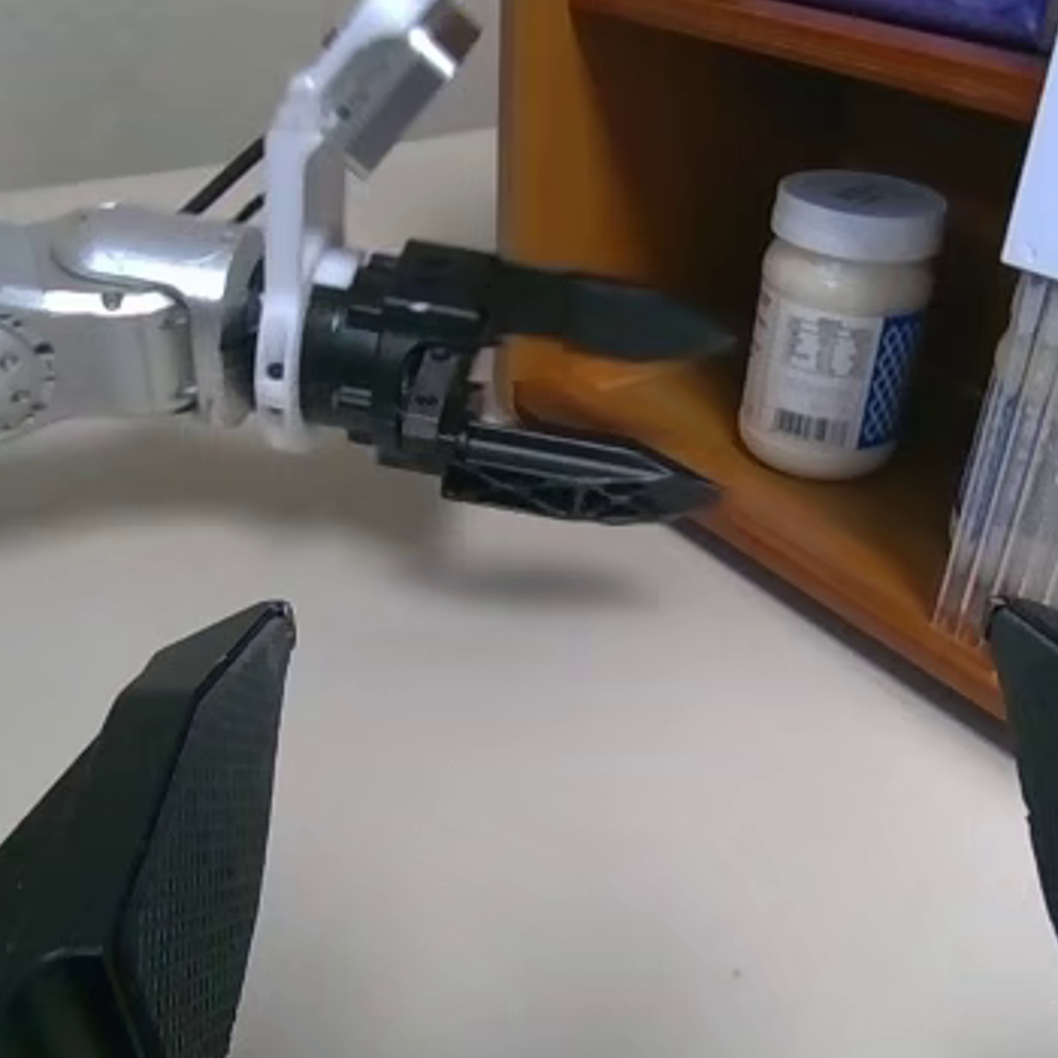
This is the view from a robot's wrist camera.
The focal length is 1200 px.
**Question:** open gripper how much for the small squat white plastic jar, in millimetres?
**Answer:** 50 millimeters or so.

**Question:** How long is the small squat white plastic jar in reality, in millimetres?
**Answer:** It comes to about 98 millimeters.

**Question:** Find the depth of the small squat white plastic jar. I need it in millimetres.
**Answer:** The camera is 354 millimeters from the small squat white plastic jar.

